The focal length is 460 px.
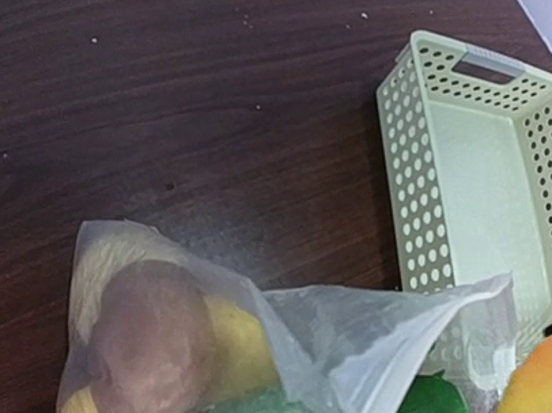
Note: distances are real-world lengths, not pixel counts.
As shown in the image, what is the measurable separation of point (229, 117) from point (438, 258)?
0.199 m

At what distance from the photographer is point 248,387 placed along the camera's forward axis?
0.709ft

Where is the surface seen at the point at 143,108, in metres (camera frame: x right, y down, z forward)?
(-0.107, -0.077, 0.350)

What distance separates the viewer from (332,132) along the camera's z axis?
0.398m

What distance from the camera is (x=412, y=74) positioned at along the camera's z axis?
0.354 metres

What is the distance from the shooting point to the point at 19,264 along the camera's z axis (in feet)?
0.936

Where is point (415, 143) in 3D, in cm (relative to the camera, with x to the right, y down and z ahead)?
(11.0, -5.0, 34.8)

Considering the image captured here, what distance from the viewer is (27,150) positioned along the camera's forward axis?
310 millimetres

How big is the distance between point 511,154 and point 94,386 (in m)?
0.460

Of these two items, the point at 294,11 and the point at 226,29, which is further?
the point at 294,11

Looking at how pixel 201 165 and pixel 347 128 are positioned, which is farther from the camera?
pixel 347 128

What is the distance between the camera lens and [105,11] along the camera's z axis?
366 millimetres

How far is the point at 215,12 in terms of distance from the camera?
0.400m

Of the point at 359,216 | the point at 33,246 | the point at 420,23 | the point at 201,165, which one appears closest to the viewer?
the point at 33,246

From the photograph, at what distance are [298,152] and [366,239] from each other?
0.092 meters

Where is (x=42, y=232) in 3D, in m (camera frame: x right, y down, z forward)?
(-0.166, 0.019, 0.297)

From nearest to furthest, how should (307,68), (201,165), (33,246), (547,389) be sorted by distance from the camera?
(547,389), (33,246), (201,165), (307,68)

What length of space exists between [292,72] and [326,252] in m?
0.167

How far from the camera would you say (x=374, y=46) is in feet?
1.475

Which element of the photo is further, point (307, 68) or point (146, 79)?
point (307, 68)

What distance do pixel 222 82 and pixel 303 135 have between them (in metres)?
0.084

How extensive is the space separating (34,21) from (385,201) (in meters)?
0.349

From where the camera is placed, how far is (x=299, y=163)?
0.377 m
